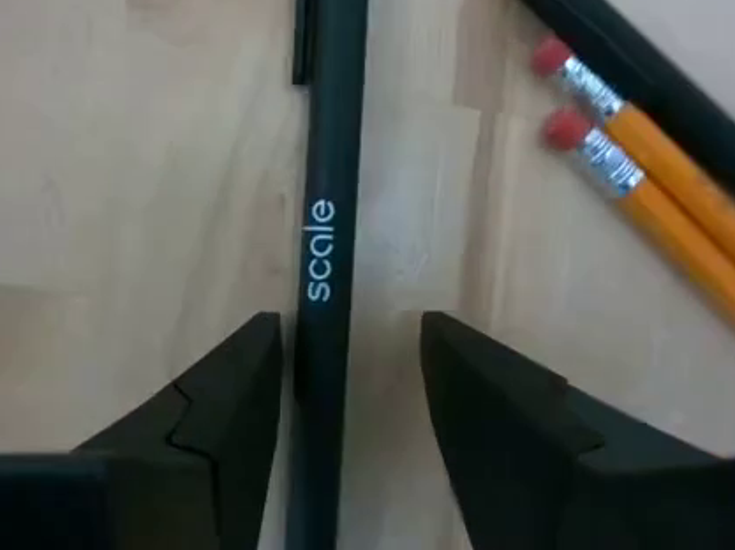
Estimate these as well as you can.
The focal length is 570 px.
(1) How far are the gripper fingertips from the black pen located at x=328, y=180, in centimetres?
Solution: 3.1 cm.
